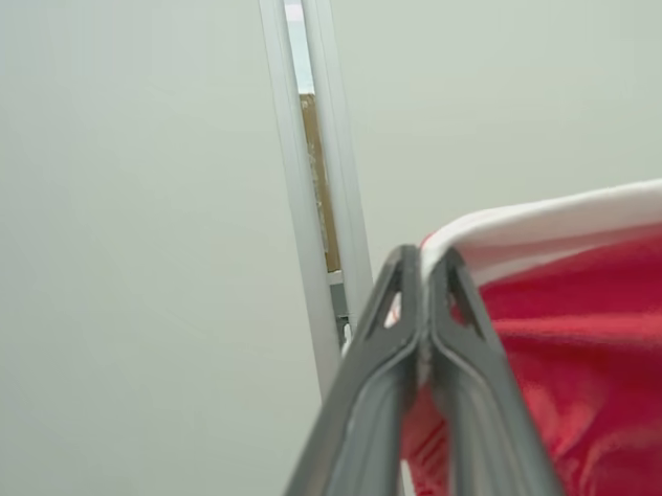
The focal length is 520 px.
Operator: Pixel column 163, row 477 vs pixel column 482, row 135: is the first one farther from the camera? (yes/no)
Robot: no
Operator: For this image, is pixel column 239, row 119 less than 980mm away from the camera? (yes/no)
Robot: yes
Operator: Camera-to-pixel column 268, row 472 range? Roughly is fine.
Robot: 617mm
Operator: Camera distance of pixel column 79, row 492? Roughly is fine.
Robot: 584mm
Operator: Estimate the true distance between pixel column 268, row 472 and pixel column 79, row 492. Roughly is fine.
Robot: 198mm
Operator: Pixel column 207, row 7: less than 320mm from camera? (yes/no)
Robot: no
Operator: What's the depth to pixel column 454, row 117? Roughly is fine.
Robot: 709mm
